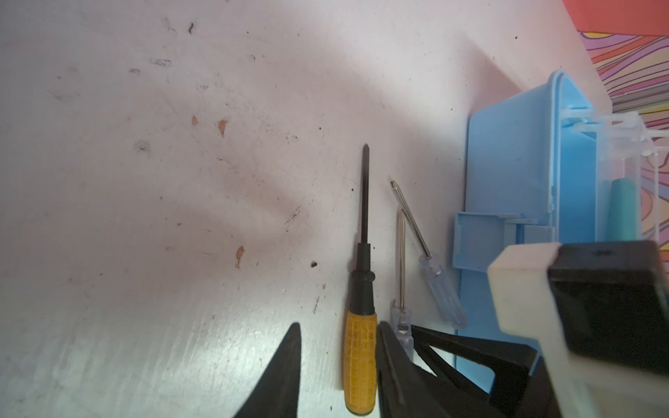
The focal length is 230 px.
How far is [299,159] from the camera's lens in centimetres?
14.4

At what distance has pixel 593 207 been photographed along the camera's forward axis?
22.5 cm

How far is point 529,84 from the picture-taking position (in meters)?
0.322

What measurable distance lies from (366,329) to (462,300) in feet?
0.416

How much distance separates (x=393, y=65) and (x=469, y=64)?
0.372 feet

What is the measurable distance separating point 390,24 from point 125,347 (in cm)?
24.8

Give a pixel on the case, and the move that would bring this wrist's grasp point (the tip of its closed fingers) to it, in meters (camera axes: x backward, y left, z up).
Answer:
[507, 163], offset (-0.105, -0.146, 0.085)

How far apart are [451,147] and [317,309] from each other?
183 millimetres

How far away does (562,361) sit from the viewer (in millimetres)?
83

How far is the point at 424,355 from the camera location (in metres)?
0.180

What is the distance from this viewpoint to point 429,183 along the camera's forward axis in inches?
8.15

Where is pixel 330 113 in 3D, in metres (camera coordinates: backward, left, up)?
(-0.156, 0.004, 0.057)

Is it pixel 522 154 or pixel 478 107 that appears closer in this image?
pixel 522 154

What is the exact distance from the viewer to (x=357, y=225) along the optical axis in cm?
16.6

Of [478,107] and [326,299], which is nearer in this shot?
[326,299]

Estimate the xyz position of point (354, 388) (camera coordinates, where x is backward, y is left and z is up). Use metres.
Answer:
(-0.143, -0.011, -0.104)

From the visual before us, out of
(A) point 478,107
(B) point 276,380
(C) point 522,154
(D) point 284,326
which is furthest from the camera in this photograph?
(A) point 478,107

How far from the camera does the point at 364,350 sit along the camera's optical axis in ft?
0.470
